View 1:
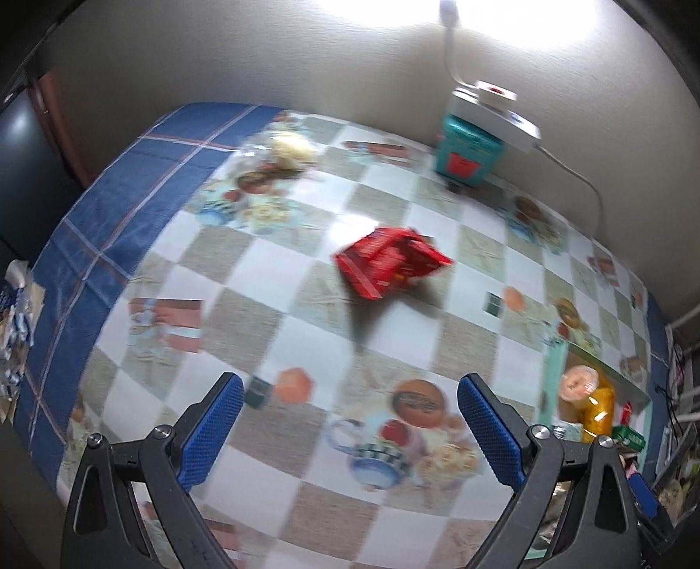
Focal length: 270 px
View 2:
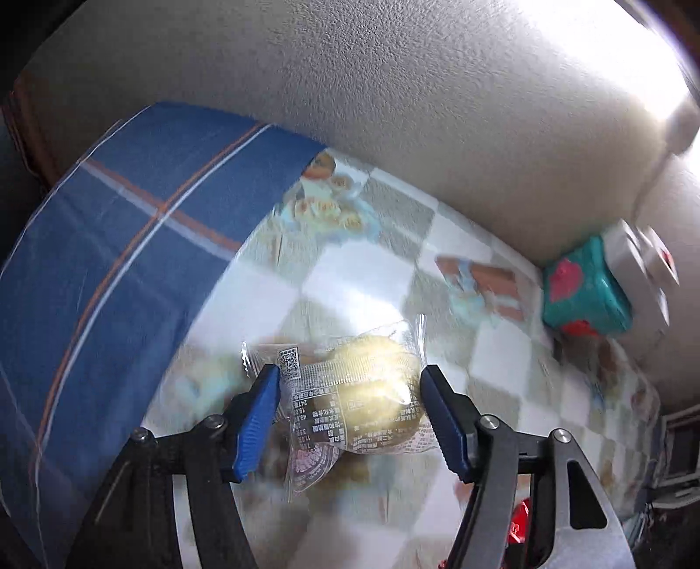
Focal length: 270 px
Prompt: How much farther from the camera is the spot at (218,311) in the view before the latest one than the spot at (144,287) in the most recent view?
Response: 8 cm.

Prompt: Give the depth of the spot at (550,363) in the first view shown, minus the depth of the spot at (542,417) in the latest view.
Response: 5 cm.

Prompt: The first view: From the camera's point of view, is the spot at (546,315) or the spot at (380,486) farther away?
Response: The spot at (546,315).

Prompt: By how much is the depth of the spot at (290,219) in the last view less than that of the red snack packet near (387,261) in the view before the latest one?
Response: 3 cm.

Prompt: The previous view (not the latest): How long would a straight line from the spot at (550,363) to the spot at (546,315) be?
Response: About 6 cm.

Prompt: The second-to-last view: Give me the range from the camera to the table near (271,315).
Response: About 22 cm.

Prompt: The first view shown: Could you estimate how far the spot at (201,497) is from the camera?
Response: About 15 cm.

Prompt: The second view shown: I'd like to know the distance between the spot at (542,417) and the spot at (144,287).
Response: About 33 cm.

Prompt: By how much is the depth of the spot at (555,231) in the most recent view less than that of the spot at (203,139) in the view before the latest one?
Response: 13 cm.

